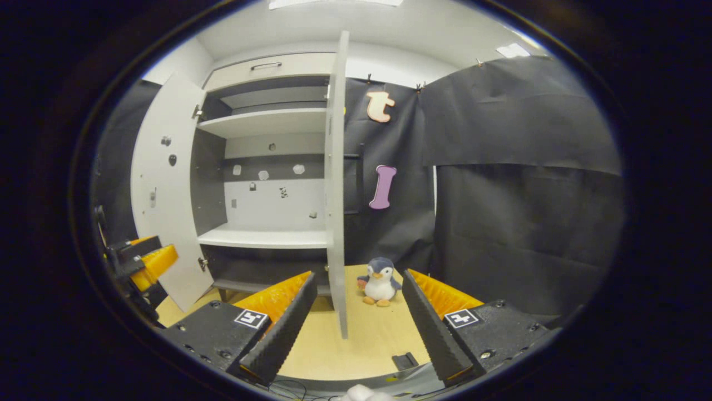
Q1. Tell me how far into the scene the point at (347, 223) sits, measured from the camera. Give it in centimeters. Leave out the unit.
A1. 101.1

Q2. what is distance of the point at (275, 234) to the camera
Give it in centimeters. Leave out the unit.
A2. 55.4

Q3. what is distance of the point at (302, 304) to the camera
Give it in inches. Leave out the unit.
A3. 4.1

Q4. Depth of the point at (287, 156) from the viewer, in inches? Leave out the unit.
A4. 25.8

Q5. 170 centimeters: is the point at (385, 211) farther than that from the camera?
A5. no

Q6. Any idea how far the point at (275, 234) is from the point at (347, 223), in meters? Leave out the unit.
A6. 0.511

